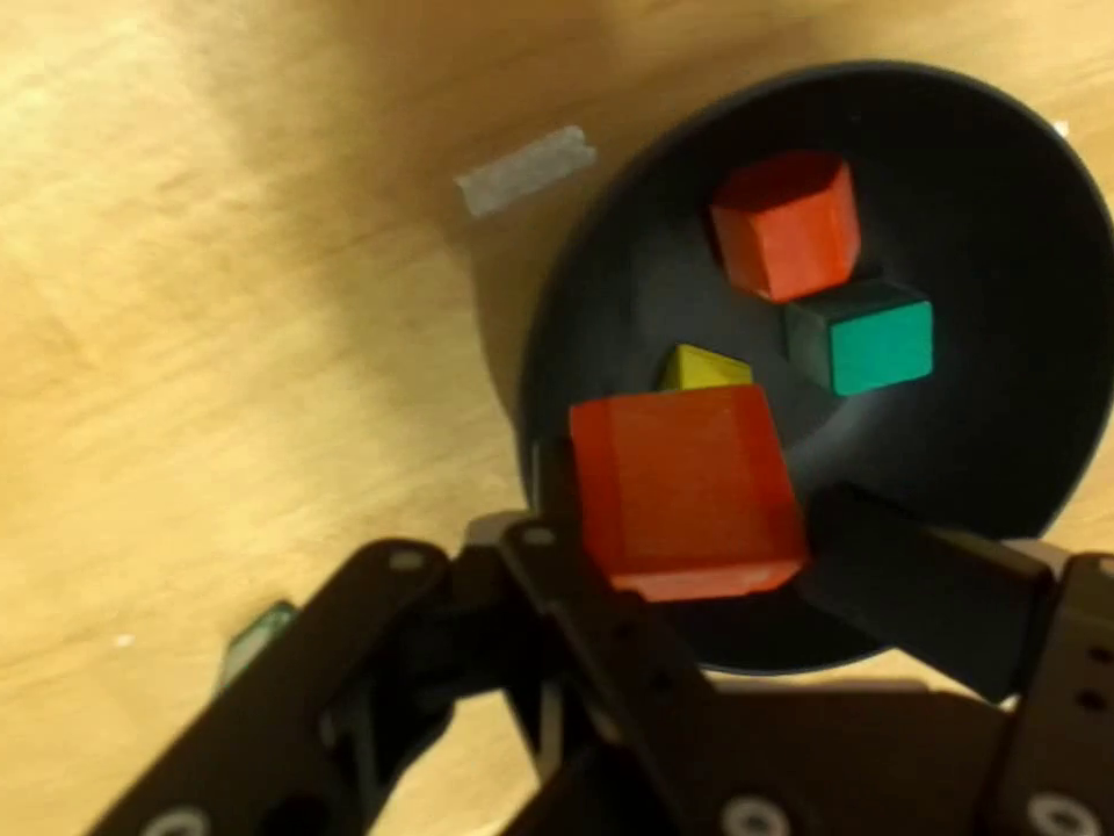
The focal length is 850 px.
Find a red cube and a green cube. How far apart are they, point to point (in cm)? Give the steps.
Red cube: at (689, 470), depth ≈ 15.5 cm
Green cube: at (880, 347), depth ≈ 24.6 cm
Gap in the image plane ≈ 7.6 cm
Depth gap = 24.6 - 15.5 = 9.1 cm
Straight-line distance = √(gap in the image plane² + depth gap²) = √(7.6² + 9.1²) = 11.9 cm
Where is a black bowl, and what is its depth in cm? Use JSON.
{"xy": [1032, 405], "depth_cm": 25.8}
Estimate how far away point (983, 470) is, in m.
0.271
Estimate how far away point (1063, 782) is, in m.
0.073
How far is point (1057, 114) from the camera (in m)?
0.274
